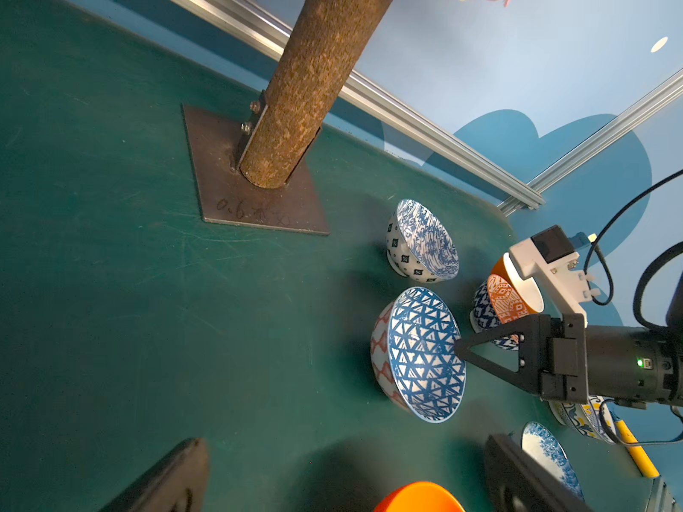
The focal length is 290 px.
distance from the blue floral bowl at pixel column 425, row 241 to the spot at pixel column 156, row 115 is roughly 33.9cm
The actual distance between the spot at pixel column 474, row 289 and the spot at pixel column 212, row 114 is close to 44.6cm.
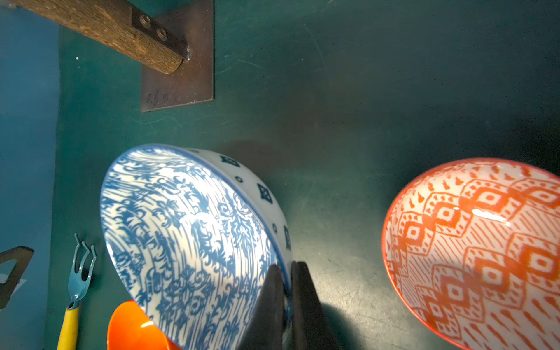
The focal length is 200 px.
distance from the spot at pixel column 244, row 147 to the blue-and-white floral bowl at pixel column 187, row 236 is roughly 12.9cm
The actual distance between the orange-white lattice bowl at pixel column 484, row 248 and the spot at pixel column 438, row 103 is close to 12.1cm.
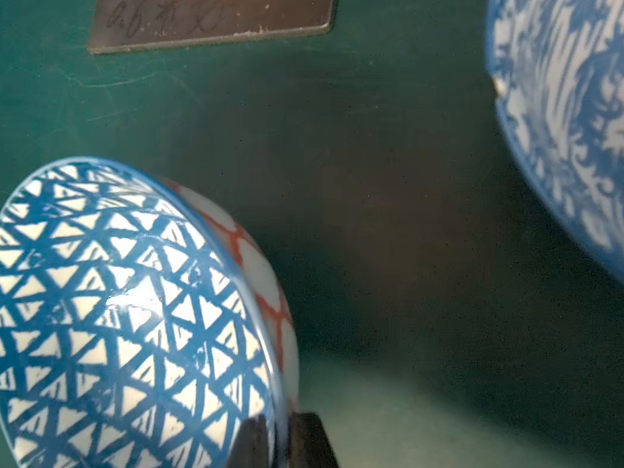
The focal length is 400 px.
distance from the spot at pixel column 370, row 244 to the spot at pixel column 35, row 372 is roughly 13.1cm
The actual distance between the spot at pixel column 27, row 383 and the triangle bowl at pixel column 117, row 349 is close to 3.3cm.
